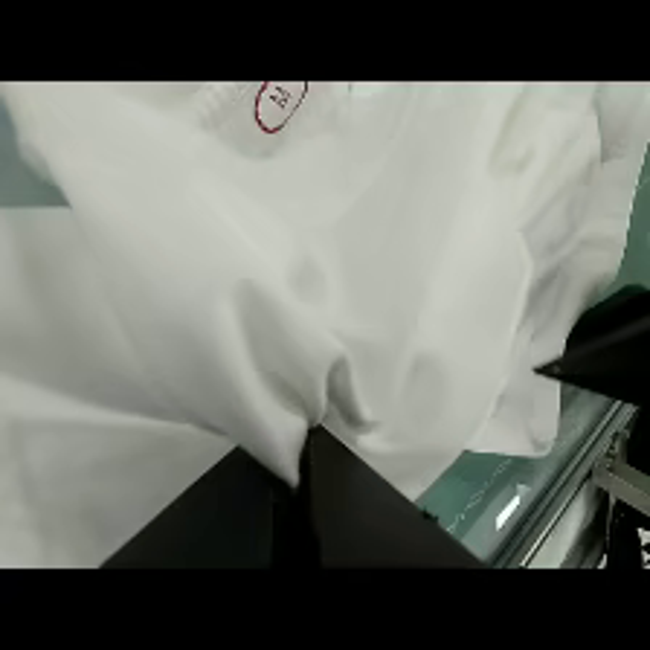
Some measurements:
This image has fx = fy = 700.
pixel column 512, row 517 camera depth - 49 centimeters
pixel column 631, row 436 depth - 61 centimeters
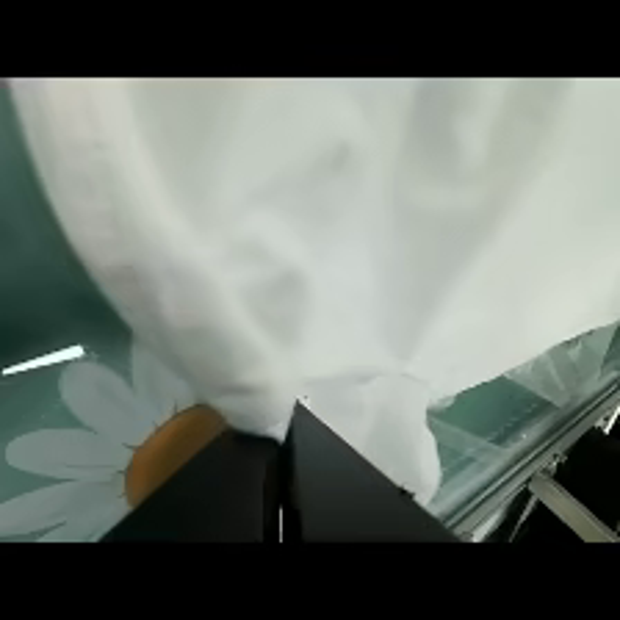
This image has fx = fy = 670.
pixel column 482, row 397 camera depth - 42 centimeters
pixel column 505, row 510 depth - 63 centimeters
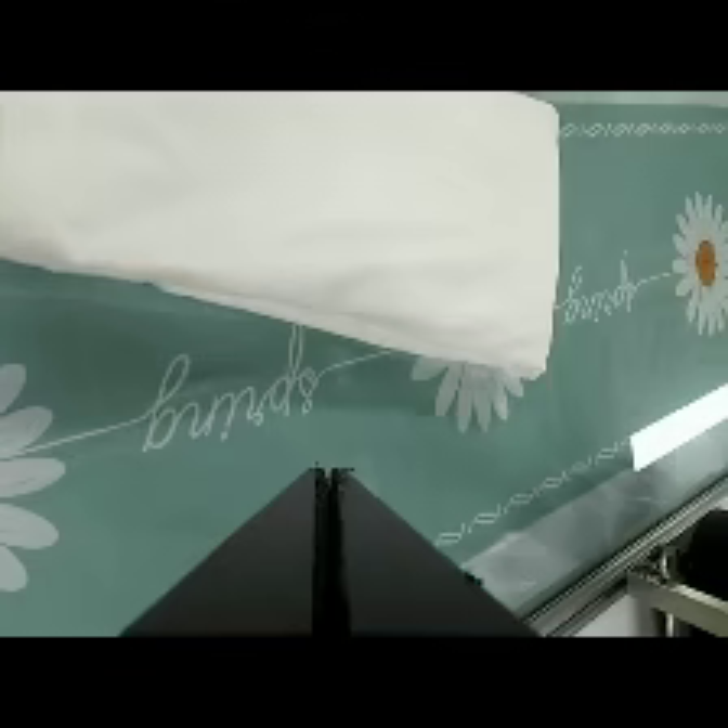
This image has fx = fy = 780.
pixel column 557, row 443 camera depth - 51 centimeters
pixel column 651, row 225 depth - 60 centimeters
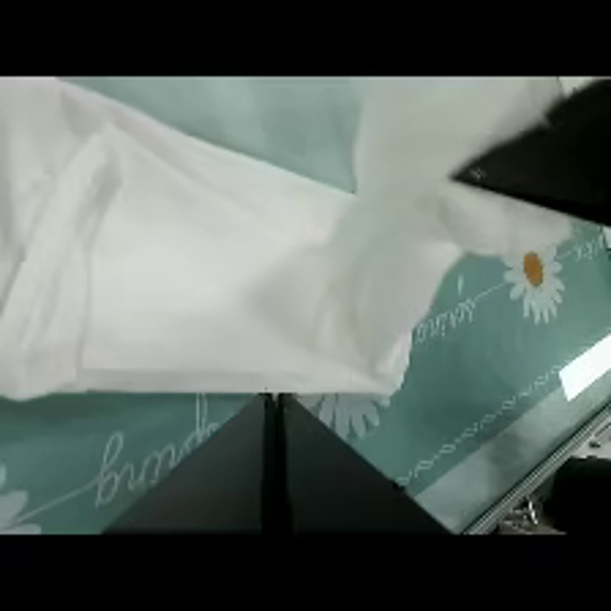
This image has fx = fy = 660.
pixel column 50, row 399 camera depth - 38 centimeters
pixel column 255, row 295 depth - 47 centimeters
